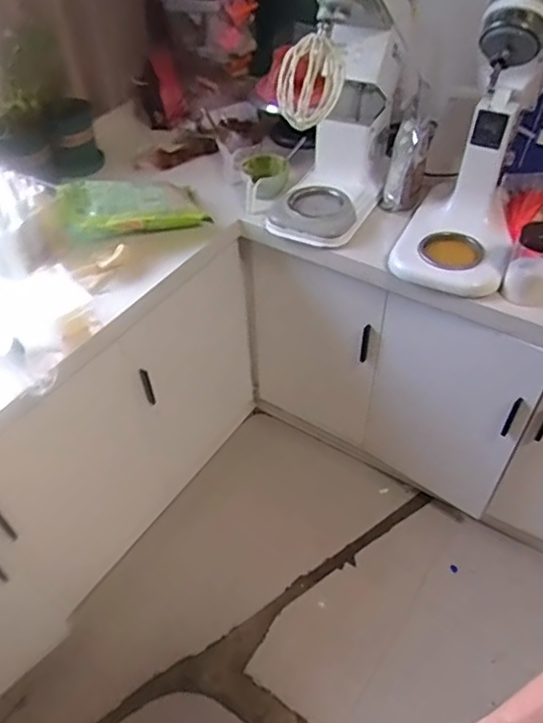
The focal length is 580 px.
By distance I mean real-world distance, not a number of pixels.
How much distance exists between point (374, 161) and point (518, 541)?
1.141 m

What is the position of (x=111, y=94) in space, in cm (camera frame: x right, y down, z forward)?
(-47.4, -78.4, 175.0)

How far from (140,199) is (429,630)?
1302mm

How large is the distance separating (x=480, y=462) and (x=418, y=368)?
12.36 inches

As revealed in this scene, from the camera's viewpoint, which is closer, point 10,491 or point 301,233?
point 301,233

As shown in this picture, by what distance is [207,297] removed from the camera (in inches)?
63.58

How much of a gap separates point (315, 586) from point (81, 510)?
71.9 cm

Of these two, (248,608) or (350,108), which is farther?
(248,608)

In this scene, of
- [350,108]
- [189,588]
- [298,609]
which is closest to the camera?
[350,108]

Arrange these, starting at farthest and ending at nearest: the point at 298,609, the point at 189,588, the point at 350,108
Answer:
the point at 189,588, the point at 298,609, the point at 350,108

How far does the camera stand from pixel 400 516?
1768mm

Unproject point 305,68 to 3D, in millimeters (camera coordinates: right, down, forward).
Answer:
(66, -582, 1202)

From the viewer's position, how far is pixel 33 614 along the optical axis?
1566 mm

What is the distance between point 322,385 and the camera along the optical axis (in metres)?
1.778

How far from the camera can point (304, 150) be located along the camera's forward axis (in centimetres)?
160.5

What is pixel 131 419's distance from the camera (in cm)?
170.7

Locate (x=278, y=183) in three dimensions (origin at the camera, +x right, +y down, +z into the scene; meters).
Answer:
(0.015, -0.429, 1.440)

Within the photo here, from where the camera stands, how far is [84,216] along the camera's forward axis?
126.1 cm

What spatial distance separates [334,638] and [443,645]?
11.15 inches

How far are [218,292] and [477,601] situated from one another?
109.9cm

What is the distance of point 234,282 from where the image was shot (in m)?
1.605

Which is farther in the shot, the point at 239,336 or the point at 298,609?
the point at 239,336

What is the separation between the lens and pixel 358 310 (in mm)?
1461
